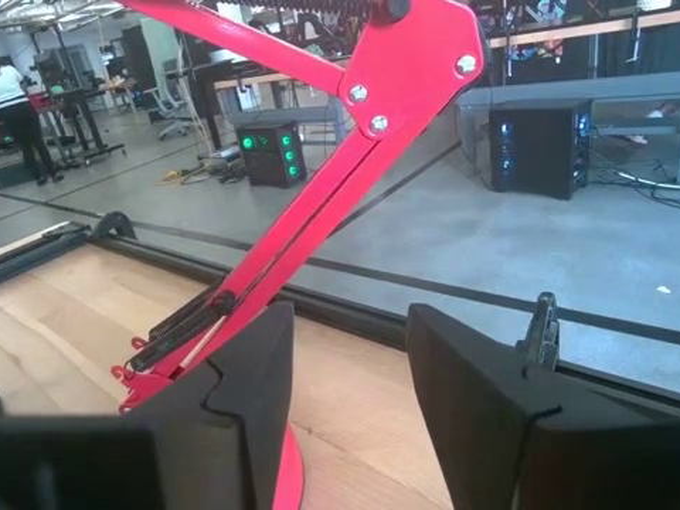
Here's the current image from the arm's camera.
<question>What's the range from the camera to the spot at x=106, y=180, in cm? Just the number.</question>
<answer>480.2</answer>
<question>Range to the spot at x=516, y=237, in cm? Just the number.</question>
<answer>251.3</answer>
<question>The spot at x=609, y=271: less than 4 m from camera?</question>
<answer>Yes</answer>
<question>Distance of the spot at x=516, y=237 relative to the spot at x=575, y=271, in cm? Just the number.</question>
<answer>44.1</answer>
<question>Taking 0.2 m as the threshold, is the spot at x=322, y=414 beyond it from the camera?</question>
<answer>Yes</answer>
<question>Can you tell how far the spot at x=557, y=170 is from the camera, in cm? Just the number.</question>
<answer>280.3</answer>
